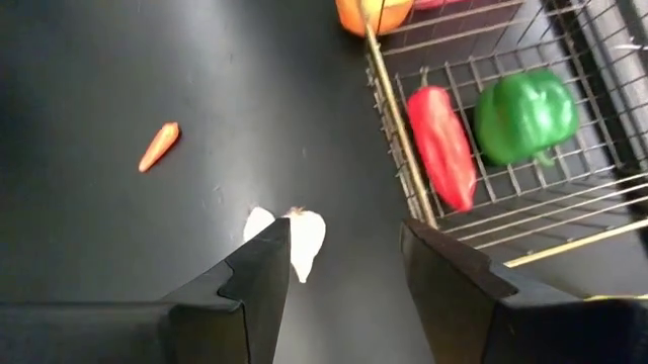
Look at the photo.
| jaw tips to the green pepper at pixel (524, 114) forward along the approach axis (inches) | 7.2 |
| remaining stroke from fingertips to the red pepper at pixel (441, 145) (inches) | 8.1 |
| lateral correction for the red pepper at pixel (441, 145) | right |
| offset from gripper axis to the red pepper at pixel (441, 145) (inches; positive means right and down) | +4.0, +0.9 |
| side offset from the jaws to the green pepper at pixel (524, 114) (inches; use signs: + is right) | +6.3 |
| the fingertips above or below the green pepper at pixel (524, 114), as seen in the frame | below |
